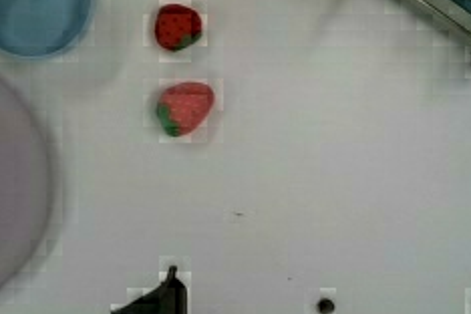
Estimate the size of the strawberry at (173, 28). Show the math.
Actual span ≈ 4.3 cm
Edges: (155, 28), (202, 28)
Span in pixels = 202 - 155 = 47 px
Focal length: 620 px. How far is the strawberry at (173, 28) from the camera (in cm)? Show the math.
Depth = focal length * actual span / span in pixels = 620 * 4.3 / 47 = 56.7 cm
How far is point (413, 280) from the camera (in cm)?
57.4
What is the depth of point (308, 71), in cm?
59.0
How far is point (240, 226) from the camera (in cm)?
58.7
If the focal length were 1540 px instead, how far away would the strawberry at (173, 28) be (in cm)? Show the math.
Depth = focal length * actual span / span in pixels = 1540 * 4.3 / 47 = 140.9 cm
